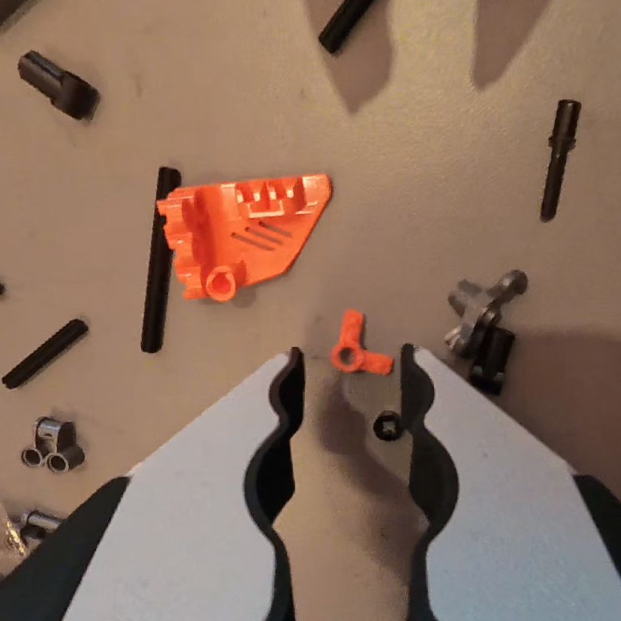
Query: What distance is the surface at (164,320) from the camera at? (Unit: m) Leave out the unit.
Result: 0.166
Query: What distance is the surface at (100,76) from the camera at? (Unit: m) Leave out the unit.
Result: 0.162
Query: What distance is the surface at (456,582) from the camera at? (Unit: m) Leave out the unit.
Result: 0.070
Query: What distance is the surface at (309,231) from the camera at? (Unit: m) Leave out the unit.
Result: 0.153
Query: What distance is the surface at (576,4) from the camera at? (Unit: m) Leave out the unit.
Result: 0.134
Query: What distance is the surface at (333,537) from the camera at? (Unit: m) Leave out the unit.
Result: 0.164
